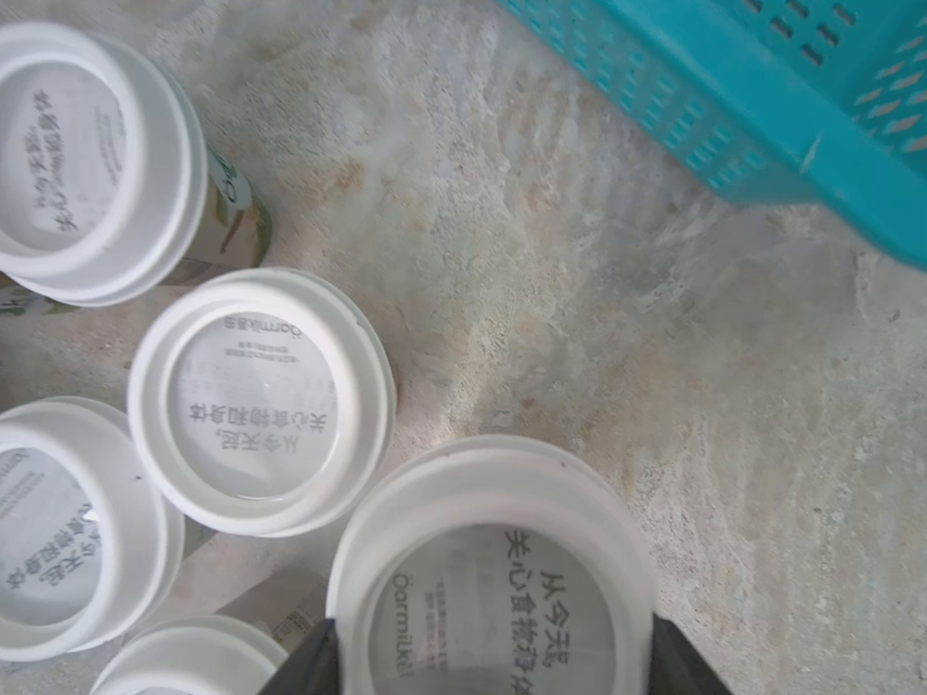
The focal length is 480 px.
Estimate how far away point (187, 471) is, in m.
0.135
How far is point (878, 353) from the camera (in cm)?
19.4
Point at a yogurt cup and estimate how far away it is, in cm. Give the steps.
Position in the image: (262, 395)
Edges: (139, 450), (387, 359)
Span in pixels = √((387 - 139)² + (450 - 359)²) = 264 px
Real span ≈ 7.2 cm
Depth = focal length × real span / span in pixels = 480 × 7.2 / 264 = 13.1 cm
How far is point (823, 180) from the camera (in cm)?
9.1
